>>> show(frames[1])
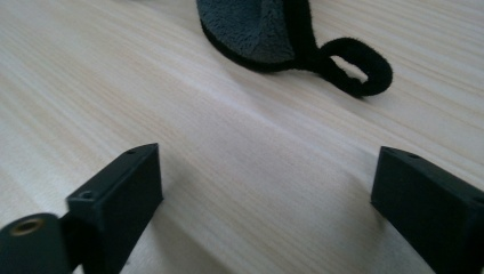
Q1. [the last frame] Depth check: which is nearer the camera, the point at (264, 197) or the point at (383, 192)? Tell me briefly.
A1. Should be the point at (383, 192).

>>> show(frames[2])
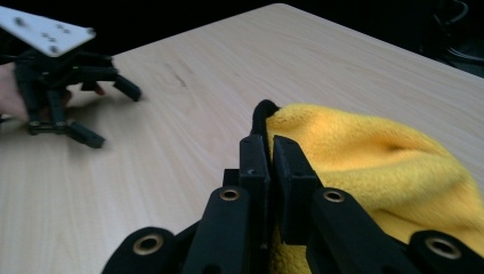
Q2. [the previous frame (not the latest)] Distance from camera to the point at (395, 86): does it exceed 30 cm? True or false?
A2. False

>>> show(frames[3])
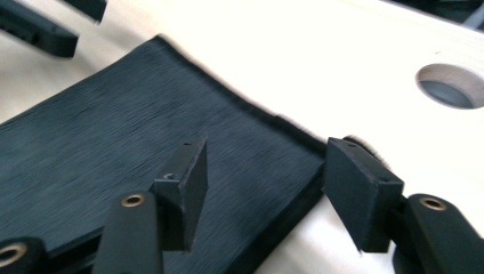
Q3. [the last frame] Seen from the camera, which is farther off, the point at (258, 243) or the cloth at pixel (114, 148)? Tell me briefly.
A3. I'd go with the cloth at pixel (114, 148).

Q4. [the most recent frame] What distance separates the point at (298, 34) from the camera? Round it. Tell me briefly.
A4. 24 cm.

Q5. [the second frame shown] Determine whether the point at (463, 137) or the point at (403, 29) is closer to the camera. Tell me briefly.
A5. It's the point at (463, 137).

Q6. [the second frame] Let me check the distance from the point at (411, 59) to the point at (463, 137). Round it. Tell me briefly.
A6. I get 17 cm.

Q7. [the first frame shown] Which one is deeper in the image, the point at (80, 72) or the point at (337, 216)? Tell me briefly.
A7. The point at (80, 72), I'd say.

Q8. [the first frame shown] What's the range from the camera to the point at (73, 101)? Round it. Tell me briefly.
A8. Somewhere near 12 cm.

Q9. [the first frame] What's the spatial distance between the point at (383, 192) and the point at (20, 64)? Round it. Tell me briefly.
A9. 18 cm

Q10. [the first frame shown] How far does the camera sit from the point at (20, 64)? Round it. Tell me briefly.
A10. I'd estimate 13 cm.

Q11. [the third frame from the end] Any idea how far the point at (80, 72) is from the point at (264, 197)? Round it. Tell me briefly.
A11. Roughly 11 cm in a straight line.

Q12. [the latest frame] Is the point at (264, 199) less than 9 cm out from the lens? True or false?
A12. False

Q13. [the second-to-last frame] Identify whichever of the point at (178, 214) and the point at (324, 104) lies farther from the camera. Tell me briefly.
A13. I'd go with the point at (324, 104).

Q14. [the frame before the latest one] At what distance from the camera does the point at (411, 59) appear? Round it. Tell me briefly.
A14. Estimated at 39 cm.

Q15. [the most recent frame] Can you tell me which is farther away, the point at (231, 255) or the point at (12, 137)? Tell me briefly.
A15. The point at (12, 137) is farther.

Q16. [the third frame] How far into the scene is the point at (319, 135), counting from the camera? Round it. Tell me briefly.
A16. 17 cm, roughly.

